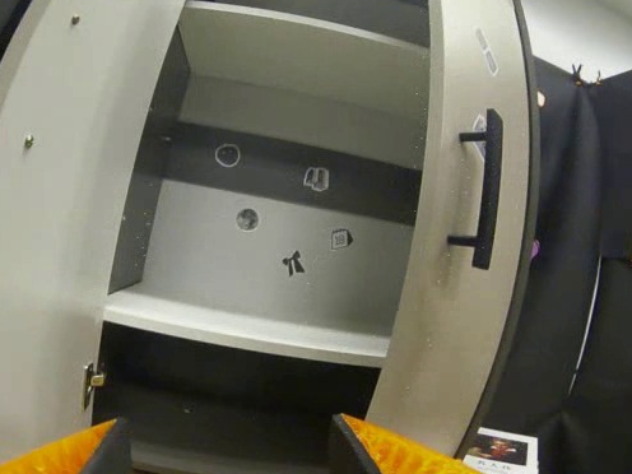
Give the 3D distance separating the point at <572, 251> and the point at <212, 31>. A rough figure will do.
~1144mm
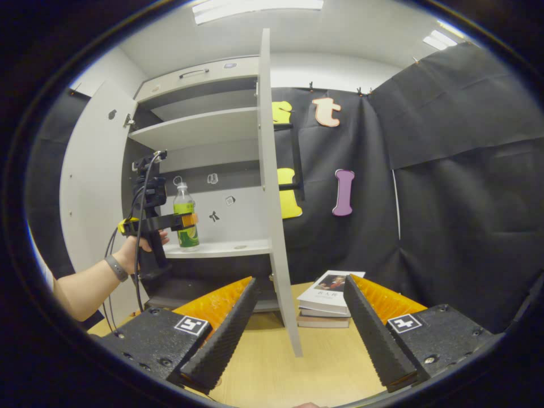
Give the 3D distance separating the point at <204, 107> and the point at <334, 279>. A rough figure will do.
~991mm
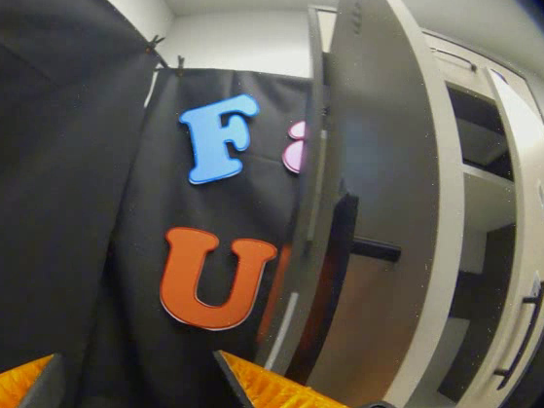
Give the 3D distance separating the point at <219, 343> and the point at <255, 125>. A rough figure will do.
~824mm
